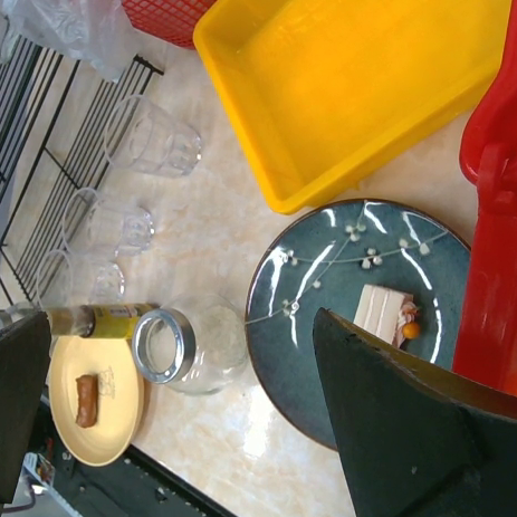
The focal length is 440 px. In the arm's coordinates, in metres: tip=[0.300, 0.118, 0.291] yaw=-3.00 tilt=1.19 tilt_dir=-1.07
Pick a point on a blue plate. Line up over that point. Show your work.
Blue plate: pixel (317, 267)
Where the gripper would land: (397, 332)
Gap right in the image ≈ -0.071 m
Gap up in the image ≈ 0.061 m
Image right, in the arm's axes = (cos(yaw), sin(yaw)) = (cos(-3.00), sin(-3.00)) = (-0.990, -0.141)
Image up, in the arm's axes = (-sin(yaw), cos(yaw)) = (0.141, -0.990)
Move = gap right × image right + gap up × image up = -0.071 × (-0.990, -0.141) + 0.061 × (0.141, -0.990) = (0.079, -0.050) m
Target = tip + move = (0.300, 0.118) + (0.079, -0.050) = (0.379, 0.068) m
Length of the move = √(0.079² + (-0.050)²) = 0.093 m
Already lined up (within 0.02 m)? 0.093 ≥ 0.02, so no
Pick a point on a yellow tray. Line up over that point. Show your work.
Yellow tray: pixel (332, 80)
Where the gripper would land: (397, 332)
Gap right in the image ≈ -0.047 m
Gap up in the image ≈ 0.243 m
Image right, in the arm's axes = (cos(yaw), sin(yaw)) = (cos(-3.00), sin(-3.00)) = (-0.990, -0.141)
Image up, in the arm's axes = (-sin(yaw), cos(yaw)) = (0.141, -0.990)
Move = gap right × image right + gap up × image up = -0.047 × (-0.990, -0.141) + 0.243 × (0.141, -0.990) = (0.081, -0.234) m
Target = tip + move = (0.300, 0.118) + (0.081, -0.234) = (0.381, -0.116) m
Length of the move = √(0.081² + (-0.234)²) = 0.248 m
Already lined up (within 0.02 m)? 0.248 ≥ 0.02, so no
